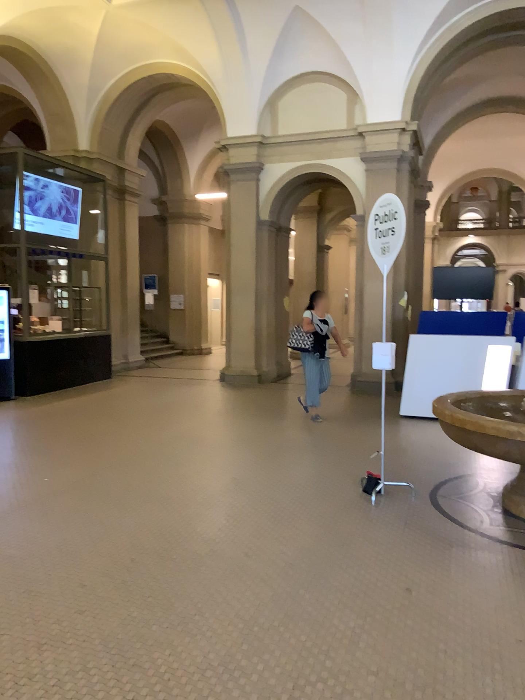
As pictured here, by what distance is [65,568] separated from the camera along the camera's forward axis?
3387 millimetres

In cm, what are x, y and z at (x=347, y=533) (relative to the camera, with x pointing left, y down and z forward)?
(-58, 129, 392)

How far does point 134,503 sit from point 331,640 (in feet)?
7.09

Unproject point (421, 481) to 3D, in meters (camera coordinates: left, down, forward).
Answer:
(-1.34, 1.16, 4.86)

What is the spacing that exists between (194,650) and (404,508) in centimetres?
219

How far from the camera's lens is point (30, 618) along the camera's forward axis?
113 inches

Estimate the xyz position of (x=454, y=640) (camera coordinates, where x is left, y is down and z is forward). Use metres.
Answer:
(-0.90, 1.40, 2.73)

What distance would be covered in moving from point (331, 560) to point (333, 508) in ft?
2.80

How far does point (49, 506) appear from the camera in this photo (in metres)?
4.35

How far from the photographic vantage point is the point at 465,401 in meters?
4.37

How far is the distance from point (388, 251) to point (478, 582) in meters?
2.50

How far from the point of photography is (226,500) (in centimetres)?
453

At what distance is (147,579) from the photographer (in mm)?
3266

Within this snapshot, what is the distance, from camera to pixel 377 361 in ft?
15.2

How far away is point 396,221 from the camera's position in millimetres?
4598

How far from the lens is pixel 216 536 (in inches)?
152

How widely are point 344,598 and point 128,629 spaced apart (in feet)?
3.67
